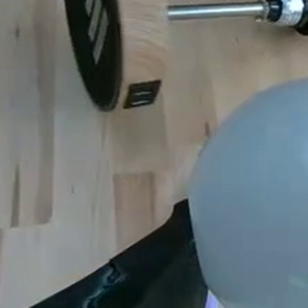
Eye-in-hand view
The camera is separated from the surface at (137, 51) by 11.5 inches.
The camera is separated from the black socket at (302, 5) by 15.4 inches.
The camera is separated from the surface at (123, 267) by 3.0 inches.
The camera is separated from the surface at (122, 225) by 14.1 inches.
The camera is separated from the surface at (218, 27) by 17.1 inches.
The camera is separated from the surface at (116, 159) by 15.0 inches.
